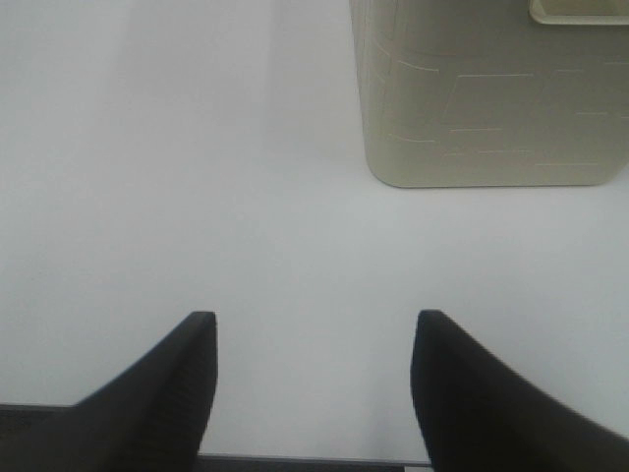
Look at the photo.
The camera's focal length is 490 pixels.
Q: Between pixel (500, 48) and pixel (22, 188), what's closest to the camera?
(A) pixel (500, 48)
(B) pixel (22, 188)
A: (A) pixel (500, 48)
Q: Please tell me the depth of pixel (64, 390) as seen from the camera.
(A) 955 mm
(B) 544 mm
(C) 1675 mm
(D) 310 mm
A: (D) 310 mm
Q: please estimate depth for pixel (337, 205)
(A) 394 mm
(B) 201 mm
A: (A) 394 mm
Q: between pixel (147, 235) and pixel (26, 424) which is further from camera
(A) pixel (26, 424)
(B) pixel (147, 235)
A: (B) pixel (147, 235)
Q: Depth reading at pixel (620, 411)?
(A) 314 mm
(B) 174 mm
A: (A) 314 mm
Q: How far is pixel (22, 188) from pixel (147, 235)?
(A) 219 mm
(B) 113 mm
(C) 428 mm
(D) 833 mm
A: (B) 113 mm
